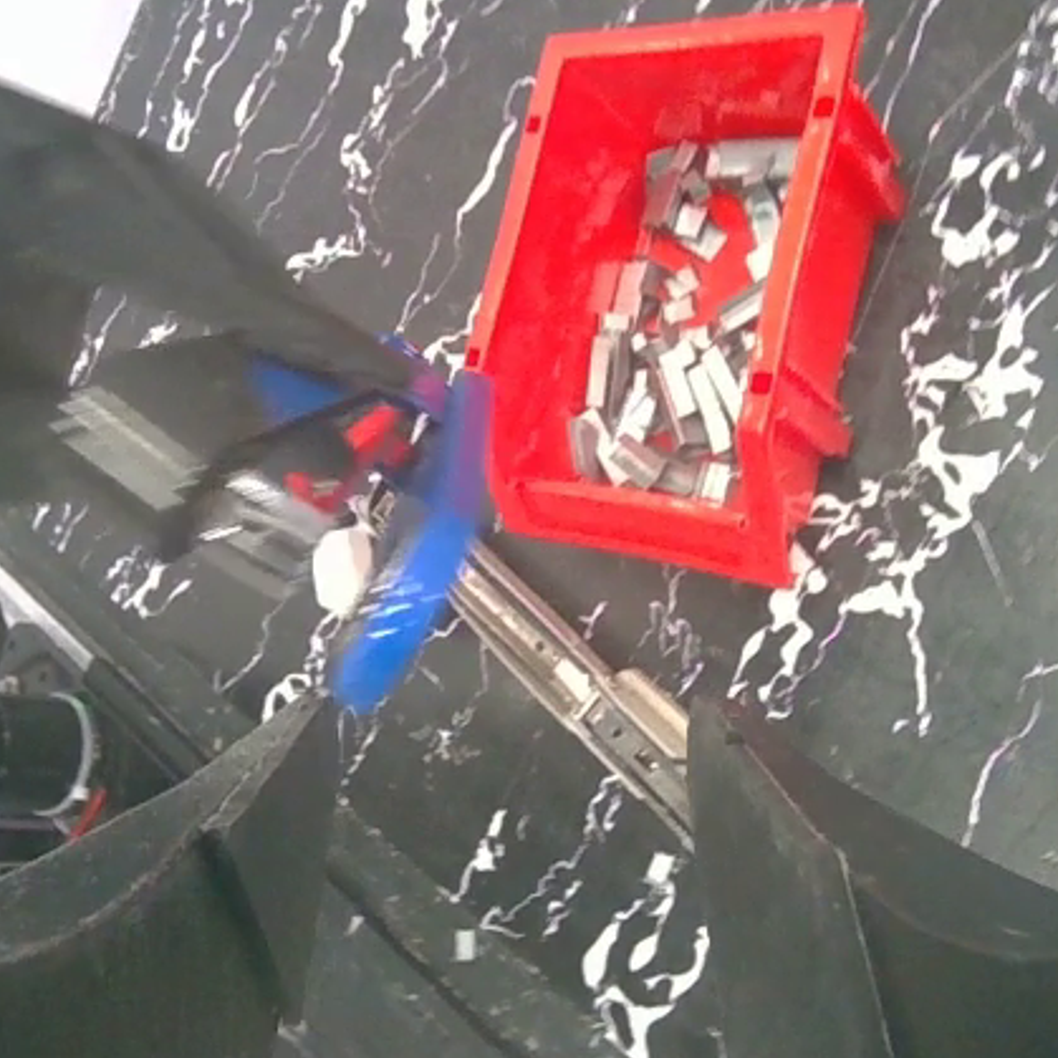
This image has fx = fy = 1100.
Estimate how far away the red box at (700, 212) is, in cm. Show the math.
Actual size ≈ 18.6 cm
Edge pixels: (621, 552), (747, 16)
Size in pixels = √((747 - 621)² + (552 - 16)²) = 551 px
Depth = focal length · actual size / size in pixels = 1100 · 18.6 / 551 = 37.1 cm
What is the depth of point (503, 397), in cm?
40.9
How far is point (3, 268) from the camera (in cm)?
21.2
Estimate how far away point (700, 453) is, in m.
0.420
